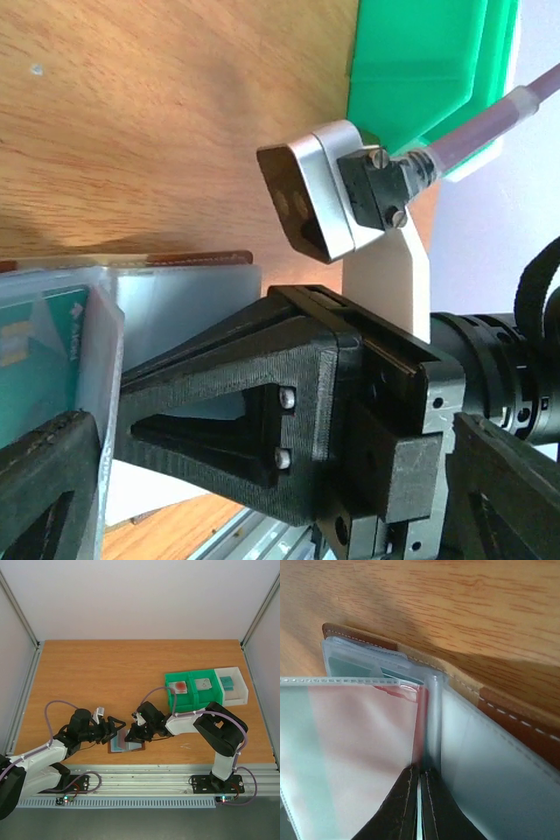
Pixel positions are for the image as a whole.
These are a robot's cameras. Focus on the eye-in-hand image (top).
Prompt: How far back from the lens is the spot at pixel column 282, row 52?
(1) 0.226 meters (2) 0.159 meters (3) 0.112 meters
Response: 1

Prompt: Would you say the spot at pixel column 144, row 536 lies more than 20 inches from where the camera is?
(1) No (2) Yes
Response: 1

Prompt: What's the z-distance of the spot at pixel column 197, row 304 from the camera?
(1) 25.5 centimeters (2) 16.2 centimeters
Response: 2

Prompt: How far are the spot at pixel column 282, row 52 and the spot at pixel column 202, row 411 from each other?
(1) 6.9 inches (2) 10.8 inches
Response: 1

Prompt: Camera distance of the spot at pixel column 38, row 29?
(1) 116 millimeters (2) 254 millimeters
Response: 1

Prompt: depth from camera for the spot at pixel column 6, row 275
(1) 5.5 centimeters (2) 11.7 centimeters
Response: 2

